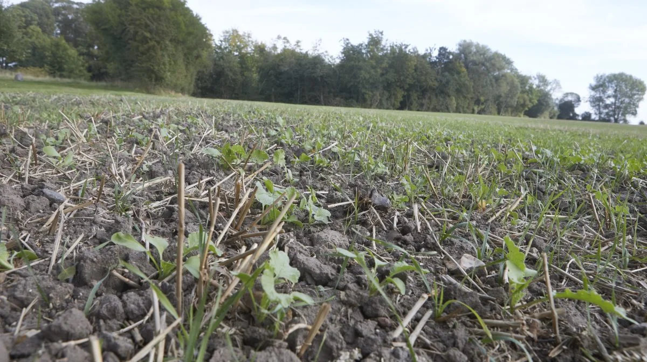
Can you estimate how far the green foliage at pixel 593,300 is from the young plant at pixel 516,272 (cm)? 7.5 cm.
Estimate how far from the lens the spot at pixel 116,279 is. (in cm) 45.7 cm.
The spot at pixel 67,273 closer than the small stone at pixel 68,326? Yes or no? No.
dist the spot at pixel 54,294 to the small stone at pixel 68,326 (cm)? 7.2 cm.
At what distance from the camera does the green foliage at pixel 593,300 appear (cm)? 41.6 cm.
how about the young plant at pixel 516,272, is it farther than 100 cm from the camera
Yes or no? No.
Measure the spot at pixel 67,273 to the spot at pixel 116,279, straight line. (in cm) 5.4 cm.
